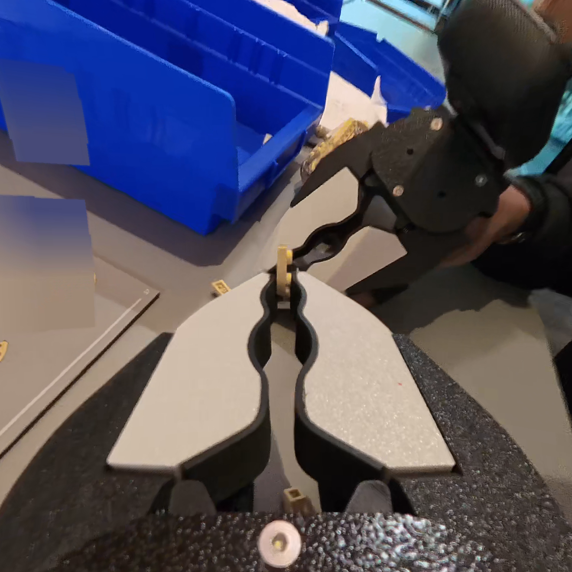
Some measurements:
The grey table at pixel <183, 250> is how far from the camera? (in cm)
Its depth is about 24.1 centimeters.
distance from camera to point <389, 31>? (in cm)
That's 181.9 centimeters.
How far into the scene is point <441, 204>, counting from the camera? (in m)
I'd say 0.193 meters.
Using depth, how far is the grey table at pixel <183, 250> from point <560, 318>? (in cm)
Estimated: 63.6 centimeters.
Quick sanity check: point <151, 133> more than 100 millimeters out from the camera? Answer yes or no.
Yes.
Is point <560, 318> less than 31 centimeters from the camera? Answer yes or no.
No.
